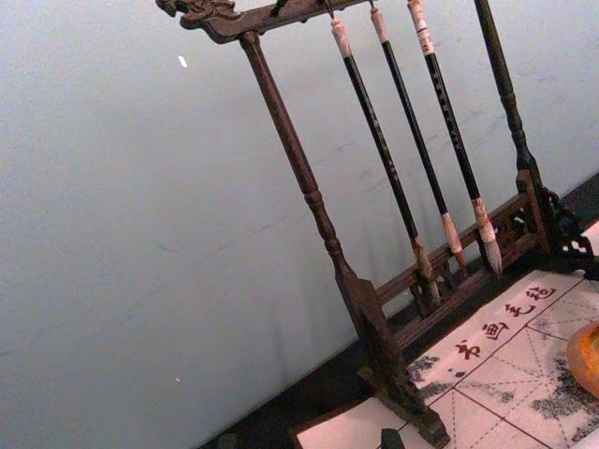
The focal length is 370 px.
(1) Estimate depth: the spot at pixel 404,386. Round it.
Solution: Approximately 24 cm.
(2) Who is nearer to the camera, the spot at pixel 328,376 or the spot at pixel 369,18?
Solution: The spot at pixel 328,376.
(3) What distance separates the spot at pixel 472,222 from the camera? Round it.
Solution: Approximately 47 cm.
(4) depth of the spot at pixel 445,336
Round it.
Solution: Approximately 30 cm.
